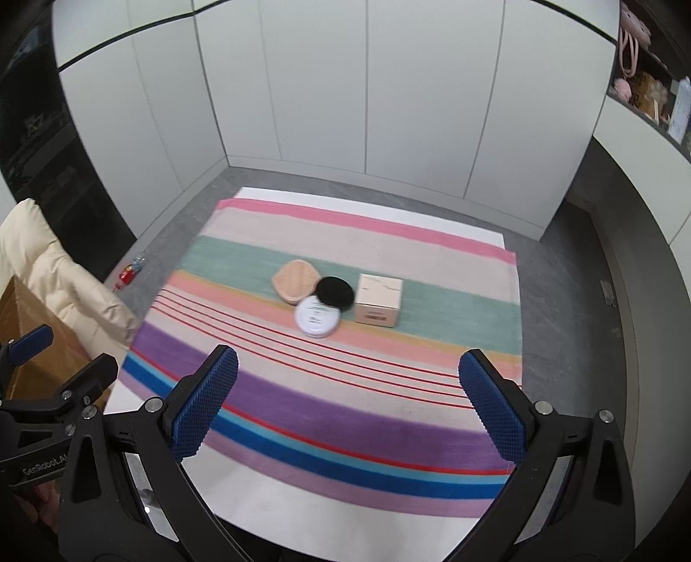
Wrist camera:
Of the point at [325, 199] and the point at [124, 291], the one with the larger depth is the point at [124, 291].
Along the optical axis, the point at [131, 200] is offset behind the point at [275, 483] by 27.5in.
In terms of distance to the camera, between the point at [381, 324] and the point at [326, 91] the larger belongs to the point at [326, 91].
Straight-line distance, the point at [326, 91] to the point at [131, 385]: 45.7in.
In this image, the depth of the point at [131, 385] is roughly 10.8in.
